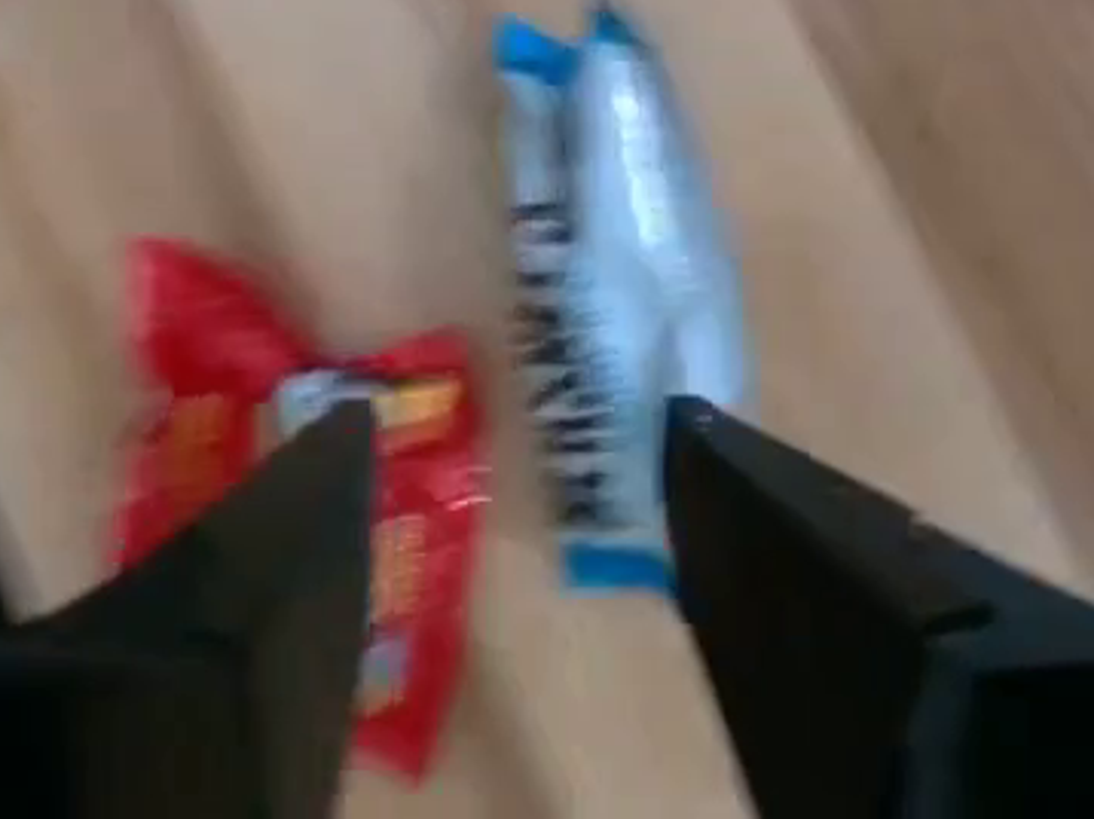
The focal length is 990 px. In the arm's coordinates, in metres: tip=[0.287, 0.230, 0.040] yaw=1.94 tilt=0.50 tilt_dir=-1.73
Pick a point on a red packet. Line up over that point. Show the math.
Red packet: pixel (414, 536)
Spot straight below the gripper: (605, 384)
Offset right in the picture ≈ -0.033 m
Offset up in the picture ≈ -0.030 m
Picture right, in the arm's axes = (cos(yaw), sin(yaw)) = (cos(1.94), sin(1.94)) = (-0.361, 0.933)
Picture up, in the arm's axes = (-sin(yaw), cos(yaw)) = (-0.933, -0.361)
Move = offset right × picture right + offset up × picture up = -0.033 × (-0.361, 0.933) + (-0.030) × (-0.933, -0.361) = (0.040, -0.020) m
Goal = tip + move = (0.287, 0.230) + (0.040, -0.020) = (0.327, 0.210) m
Length of the move = √(0.040² + (-0.020)²) = 0.045 m
Already lined up (within 0.02 m)? 0.045 ≥ 0.02, so no
